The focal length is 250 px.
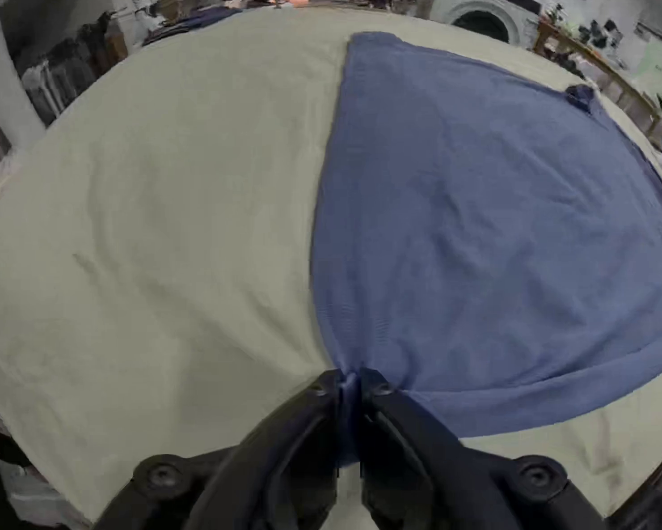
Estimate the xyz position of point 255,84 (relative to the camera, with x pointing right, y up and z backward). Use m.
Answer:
(-0.082, 0.188, -0.216)

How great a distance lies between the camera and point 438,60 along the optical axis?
0.262 meters

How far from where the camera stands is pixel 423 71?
0.238 meters

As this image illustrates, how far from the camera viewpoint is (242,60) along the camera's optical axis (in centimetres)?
25.6

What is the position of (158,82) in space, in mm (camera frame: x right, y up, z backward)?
(-261, 267, -255)

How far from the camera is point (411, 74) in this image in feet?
0.760

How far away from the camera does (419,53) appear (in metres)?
0.272

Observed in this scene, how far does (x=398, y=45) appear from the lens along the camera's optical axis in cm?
27.5

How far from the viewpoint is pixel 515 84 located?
0.802 ft

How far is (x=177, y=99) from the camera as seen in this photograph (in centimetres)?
21.6

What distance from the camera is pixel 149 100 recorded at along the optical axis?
226 mm
